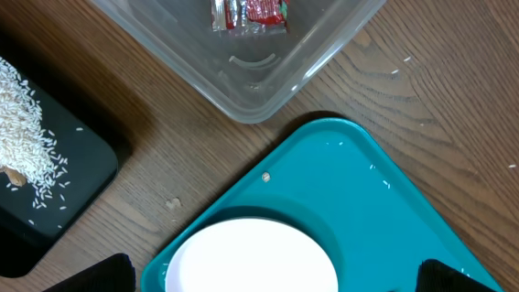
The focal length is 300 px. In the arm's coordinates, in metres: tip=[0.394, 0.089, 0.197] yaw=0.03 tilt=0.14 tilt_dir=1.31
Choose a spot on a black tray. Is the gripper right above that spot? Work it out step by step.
Black tray: pixel (17, 241)
Where the gripper would land: (266, 134)
Error right in the image ≈ -0.263 m
Error up in the image ≈ -0.113 m
Image right, in the arm's axes = (cos(yaw), sin(yaw)) = (cos(0.03), sin(0.03)) = (1.000, 0.030)
Image up, in the arm's axes = (-sin(yaw), cos(yaw)) = (-0.030, 1.000)
Move = error right · image right + error up · image up = -0.263 · (1.000, 0.030) + (-0.113) · (-0.030, 1.000) = (-0.260, -0.121) m
Target = tip + move = (0.394, 0.089) + (-0.260, -0.121) = (0.134, -0.032) m
Length of the move = √((-0.260)² + (-0.121)²) = 0.287 m
Lined up (within 0.02 m)? 0.287 ≥ 0.02, so no
